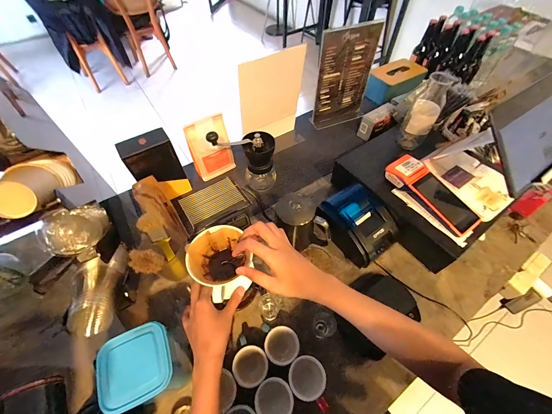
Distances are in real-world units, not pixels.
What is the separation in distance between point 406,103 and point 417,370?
68.5 centimetres

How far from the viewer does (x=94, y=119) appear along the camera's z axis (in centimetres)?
222.5

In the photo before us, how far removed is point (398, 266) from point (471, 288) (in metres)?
0.160

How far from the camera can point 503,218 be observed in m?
0.617

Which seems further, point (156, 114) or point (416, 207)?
point (156, 114)

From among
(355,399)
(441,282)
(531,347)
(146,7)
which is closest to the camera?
(355,399)

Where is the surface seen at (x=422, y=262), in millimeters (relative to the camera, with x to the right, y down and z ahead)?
(350, 133, 588)

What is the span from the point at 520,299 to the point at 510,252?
0.354 feet

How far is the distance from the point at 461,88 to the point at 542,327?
1.247 metres

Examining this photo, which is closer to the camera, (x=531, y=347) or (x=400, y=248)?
(x=400, y=248)

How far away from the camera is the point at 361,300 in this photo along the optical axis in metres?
0.375

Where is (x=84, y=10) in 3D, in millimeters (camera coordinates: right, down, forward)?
(-1510, -1544, 1934)

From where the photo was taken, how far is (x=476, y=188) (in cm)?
56.9

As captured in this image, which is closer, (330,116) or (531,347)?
(330,116)

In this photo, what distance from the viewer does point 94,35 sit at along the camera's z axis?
81.86 inches

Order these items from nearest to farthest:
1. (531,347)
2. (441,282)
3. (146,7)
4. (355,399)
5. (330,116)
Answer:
(355,399) → (441,282) → (330,116) → (531,347) → (146,7)

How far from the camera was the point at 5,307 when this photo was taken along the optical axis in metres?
0.587

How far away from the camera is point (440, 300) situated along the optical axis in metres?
0.538

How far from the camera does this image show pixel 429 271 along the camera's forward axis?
0.576 m

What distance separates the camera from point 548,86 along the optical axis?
2.513ft

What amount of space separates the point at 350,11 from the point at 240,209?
8.037ft

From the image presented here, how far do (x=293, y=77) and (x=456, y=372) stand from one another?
2.562ft

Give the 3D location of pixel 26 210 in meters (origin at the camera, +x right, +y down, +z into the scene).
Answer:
(-0.356, 0.005, 0.351)
